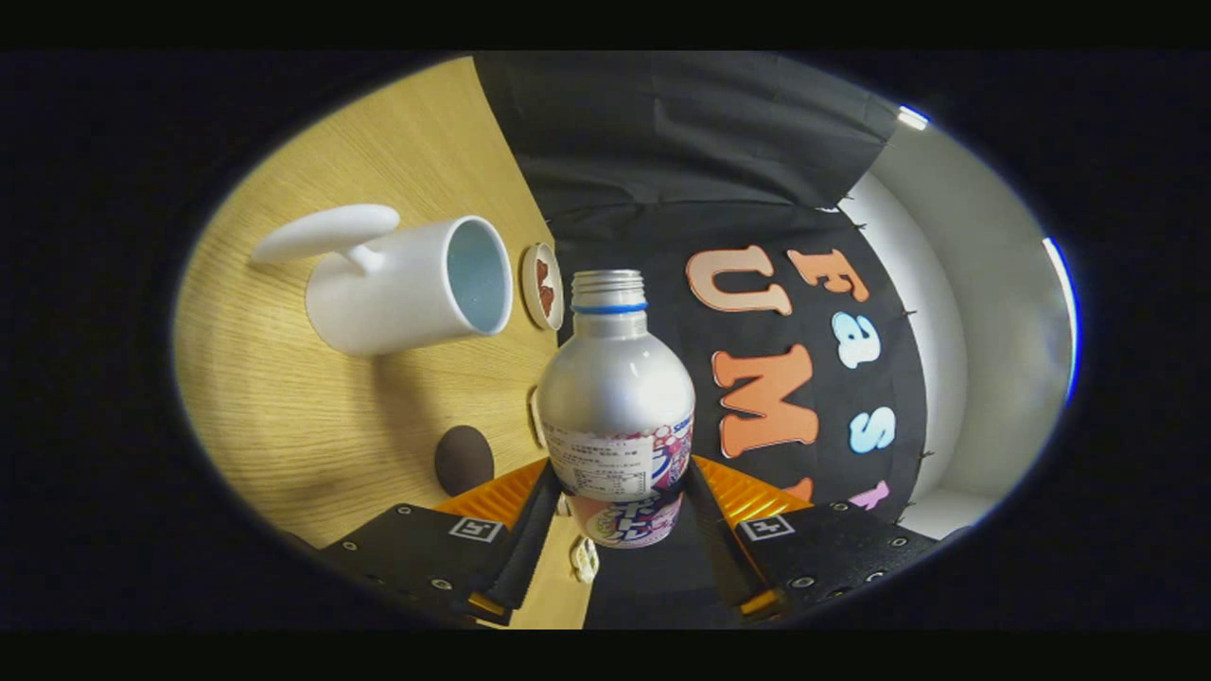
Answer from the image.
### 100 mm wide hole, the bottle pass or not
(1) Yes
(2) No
(1)

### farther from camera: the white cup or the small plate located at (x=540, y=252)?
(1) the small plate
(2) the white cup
(1)

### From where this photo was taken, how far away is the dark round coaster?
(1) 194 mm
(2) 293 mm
(2)

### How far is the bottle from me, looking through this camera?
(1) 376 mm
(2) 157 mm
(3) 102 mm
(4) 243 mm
(3)

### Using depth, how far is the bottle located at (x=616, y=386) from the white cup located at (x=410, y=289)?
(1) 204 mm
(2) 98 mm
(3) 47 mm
(2)

